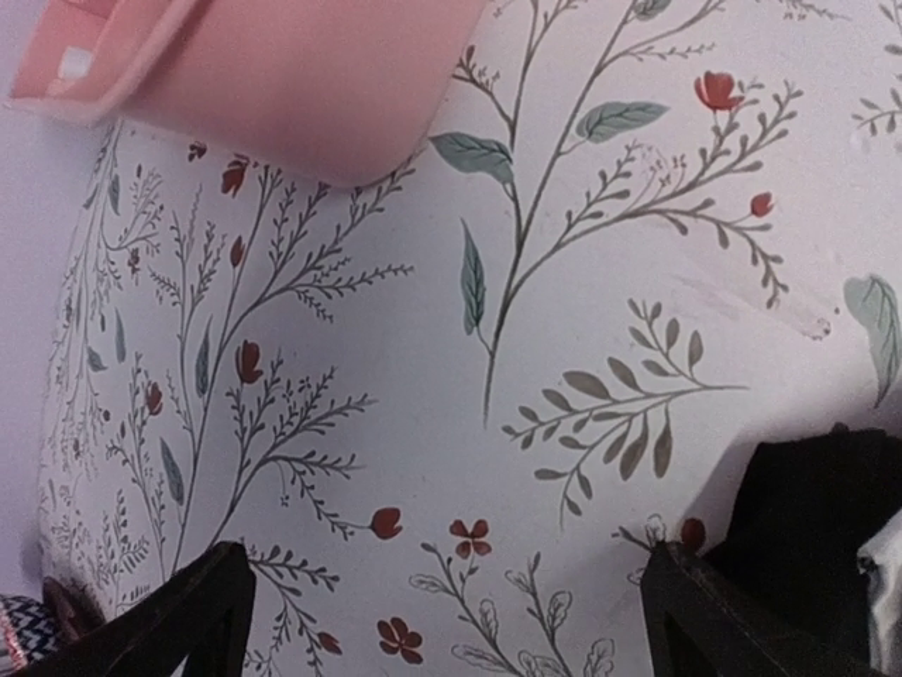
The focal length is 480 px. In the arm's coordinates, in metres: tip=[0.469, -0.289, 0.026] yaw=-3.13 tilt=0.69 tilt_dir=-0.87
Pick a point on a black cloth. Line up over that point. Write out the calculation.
Black cloth: at (815, 497)
Where the gripper would land: (491, 540)
Error right in the picture ≈ 0.077 m
Error up in the picture ≈ 0.015 m
Picture right, in the arm's axes = (cos(yaw), sin(yaw)) = (cos(-3.13), sin(-3.13)) = (-1.000, -0.012)
Picture up, in the arm's axes = (-sin(yaw), cos(yaw)) = (0.012, -1.000)
Move = error right × picture right + error up × picture up = 0.077 × (-1.000, -0.012) + 0.015 × (0.012, -1.000) = (-0.077, -0.016) m
New position = tip + move = (0.469, -0.289) + (-0.077, -0.016) = (0.392, -0.305) m
Distance to move = √((-0.077)² + (-0.016)²) = 0.079 m
Lined up before moving (within 0.02 m)? 0.079 ≥ 0.02, so no
